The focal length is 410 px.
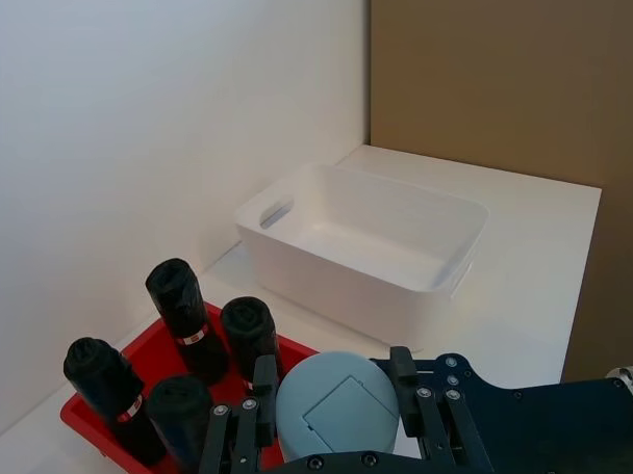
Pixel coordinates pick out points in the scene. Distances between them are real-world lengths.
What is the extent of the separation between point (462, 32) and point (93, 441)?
0.817 meters

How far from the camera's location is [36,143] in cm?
39.7

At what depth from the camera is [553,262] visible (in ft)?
1.962

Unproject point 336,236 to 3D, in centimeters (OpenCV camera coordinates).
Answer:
(3.3, -0.1, 68.1)

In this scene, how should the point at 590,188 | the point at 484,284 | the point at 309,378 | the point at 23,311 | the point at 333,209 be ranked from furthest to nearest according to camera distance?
the point at 590,188 → the point at 333,209 → the point at 484,284 → the point at 23,311 → the point at 309,378

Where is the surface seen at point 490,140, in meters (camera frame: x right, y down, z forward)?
(0.347, -0.192, 0.811)

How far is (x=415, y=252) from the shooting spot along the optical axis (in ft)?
2.053

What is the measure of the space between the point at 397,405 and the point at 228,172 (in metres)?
0.522

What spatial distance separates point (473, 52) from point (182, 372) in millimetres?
721

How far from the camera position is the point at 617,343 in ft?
2.886

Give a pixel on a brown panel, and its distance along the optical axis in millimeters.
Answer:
(503,83), 745 millimeters

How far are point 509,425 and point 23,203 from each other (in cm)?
45.0

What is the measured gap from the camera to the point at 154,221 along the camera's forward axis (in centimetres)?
54.0

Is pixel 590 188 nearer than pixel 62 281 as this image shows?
No

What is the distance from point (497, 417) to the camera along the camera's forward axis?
7.48 inches

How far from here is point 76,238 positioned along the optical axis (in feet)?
1.498

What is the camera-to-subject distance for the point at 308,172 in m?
0.656

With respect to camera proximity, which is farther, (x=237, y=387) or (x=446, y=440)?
(x=237, y=387)
